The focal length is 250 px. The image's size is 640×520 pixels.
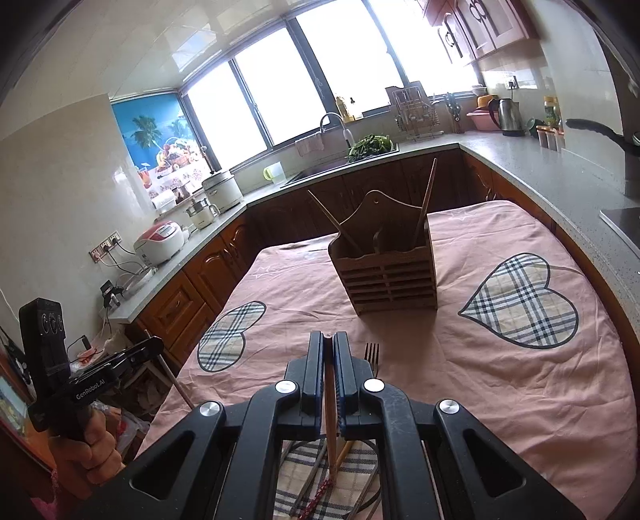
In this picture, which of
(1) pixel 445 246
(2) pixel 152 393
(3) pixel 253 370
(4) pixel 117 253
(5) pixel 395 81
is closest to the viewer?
(3) pixel 253 370

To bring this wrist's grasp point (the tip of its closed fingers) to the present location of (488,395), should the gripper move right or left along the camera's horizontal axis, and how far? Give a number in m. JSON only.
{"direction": "right", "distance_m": 0.187}

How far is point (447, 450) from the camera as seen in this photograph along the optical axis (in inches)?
1.97

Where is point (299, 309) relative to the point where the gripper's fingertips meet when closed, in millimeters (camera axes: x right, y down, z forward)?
(-53, 34, 362)

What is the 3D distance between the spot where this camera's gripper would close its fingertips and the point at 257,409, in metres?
0.067

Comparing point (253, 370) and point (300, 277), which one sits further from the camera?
point (300, 277)

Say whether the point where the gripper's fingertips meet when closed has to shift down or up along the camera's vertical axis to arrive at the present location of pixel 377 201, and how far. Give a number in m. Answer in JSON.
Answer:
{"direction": "up", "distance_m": 0.147}

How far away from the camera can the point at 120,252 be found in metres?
1.180

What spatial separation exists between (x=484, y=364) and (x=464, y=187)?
125.6cm

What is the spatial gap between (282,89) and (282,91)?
0.64 inches

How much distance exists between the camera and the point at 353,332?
391 mm

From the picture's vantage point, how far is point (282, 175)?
1816 mm

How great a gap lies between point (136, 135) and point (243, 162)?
1.119 metres

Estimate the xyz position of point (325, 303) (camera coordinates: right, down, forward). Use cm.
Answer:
(0.0, 5.6, 47.8)

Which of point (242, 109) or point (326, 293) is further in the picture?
point (242, 109)

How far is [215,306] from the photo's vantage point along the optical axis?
1294 millimetres

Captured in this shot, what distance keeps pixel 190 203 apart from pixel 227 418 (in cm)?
189.8

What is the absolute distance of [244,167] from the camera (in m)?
2.059

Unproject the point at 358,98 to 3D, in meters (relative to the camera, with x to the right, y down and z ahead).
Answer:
(0.267, -1.437, 1.624)

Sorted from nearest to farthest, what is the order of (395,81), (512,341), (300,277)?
(512,341)
(300,277)
(395,81)

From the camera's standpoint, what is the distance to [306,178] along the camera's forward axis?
147.8cm

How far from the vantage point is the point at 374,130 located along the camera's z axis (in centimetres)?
158.6

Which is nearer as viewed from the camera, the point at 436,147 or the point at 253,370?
the point at 253,370

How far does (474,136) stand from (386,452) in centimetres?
159.2

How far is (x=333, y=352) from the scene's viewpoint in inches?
4.37

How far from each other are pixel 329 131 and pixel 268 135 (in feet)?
2.208

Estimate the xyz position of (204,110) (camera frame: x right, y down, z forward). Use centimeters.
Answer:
(-125.4, -170.1, 191.2)
